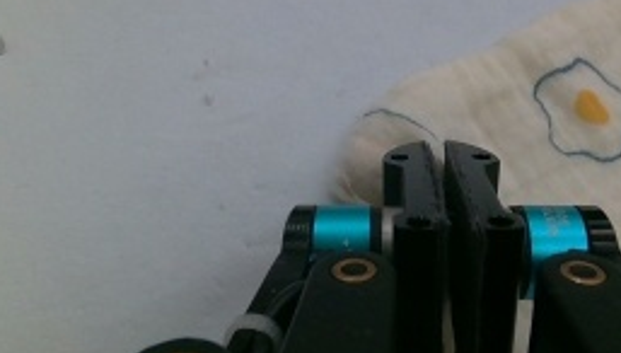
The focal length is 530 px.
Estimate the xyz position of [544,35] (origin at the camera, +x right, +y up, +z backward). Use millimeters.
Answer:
(66, 40, -140)

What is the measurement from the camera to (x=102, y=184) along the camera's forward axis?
0.126 meters

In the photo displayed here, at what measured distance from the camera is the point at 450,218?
88 mm

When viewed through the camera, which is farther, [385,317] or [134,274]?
[134,274]

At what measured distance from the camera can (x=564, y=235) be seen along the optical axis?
0.075 meters

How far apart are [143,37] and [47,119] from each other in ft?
0.106

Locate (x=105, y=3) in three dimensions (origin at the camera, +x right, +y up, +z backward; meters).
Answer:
(-0.057, 0.049, -0.155)

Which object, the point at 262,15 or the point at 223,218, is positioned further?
the point at 262,15

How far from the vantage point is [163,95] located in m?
0.137

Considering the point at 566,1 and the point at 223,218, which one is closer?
the point at 223,218

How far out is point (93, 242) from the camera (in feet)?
0.391

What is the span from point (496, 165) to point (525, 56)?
62 millimetres

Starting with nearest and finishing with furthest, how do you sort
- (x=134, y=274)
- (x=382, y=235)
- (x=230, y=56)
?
1. (x=382, y=235)
2. (x=134, y=274)
3. (x=230, y=56)

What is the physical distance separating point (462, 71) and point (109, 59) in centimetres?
9.3

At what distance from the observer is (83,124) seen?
134mm

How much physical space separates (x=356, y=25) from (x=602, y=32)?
2.80 inches

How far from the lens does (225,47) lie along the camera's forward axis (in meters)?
0.144

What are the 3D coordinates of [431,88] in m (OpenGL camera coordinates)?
(0.032, 0.023, -0.133)

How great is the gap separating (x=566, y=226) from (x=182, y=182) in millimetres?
84

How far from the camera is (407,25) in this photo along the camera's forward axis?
145 mm

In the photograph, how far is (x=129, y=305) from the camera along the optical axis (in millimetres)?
112

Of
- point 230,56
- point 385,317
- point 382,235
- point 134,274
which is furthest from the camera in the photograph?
point 230,56

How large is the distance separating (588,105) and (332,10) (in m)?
0.075
